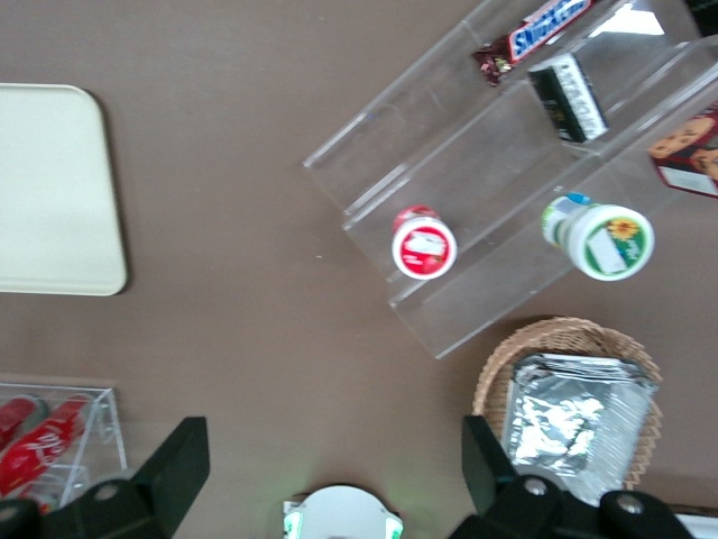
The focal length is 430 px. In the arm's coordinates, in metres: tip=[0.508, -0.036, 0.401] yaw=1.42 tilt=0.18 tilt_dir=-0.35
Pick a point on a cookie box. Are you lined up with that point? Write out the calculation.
Cookie box: pixel (684, 156)
Spot straight below the gripper: (366, 228)
Gap right in the picture: about 0.245 m
Gap up in the picture: about 0.076 m
Picture right, in the arm's axes = (cos(yaw), sin(yaw)) = (cos(1.42), sin(1.42)) = (0.150, 0.989)
Picture up, in the arm's axes = (-sin(yaw), cos(yaw)) = (-0.989, 0.150)
Move = gap right * picture right + gap up * picture up = 0.245 * (0.150, 0.989) + 0.076 * (-0.989, 0.150) = (-0.038, 0.254) m
Target = tip + move = (0.508, -0.036) + (-0.038, 0.254) = (0.470, 0.218) m
Length of the move = sqrt((-0.038)^2 + 0.254^2) = 0.257 m
Lined up (within 0.02 m)? 0.257 >= 0.02, so no
